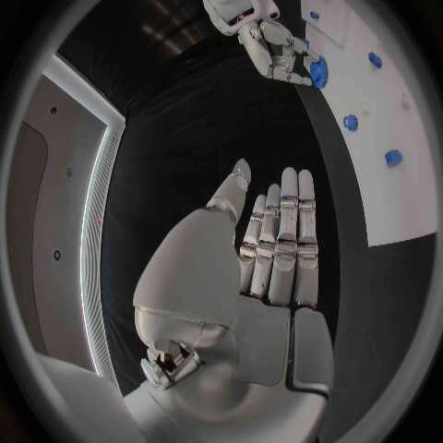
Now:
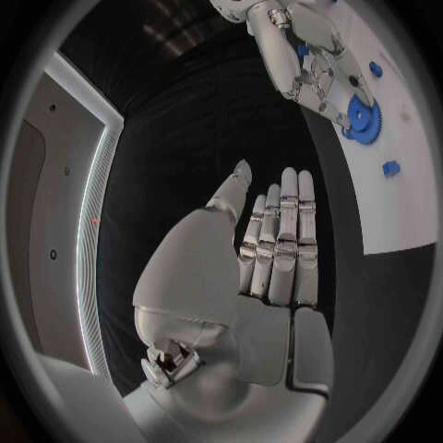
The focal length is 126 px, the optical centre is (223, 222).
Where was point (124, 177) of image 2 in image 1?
[126, 177]
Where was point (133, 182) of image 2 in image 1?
[135, 181]
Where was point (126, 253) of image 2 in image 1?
[130, 252]
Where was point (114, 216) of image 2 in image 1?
[117, 216]
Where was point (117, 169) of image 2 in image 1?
[119, 169]
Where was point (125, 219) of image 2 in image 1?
[128, 218]
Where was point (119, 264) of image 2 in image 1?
[122, 263]
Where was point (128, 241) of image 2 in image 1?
[131, 240]
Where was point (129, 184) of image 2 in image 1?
[131, 183]
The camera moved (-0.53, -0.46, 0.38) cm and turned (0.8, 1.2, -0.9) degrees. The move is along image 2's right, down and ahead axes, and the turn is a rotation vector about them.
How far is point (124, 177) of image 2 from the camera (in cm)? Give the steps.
Match in image 1: (126, 177)
Lens distortion: too large to triangulate
Depth: about 85.4 cm
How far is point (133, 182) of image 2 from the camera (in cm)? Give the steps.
Match in image 1: (135, 181)
Lens distortion: too large to triangulate
Depth: about 79.7 cm
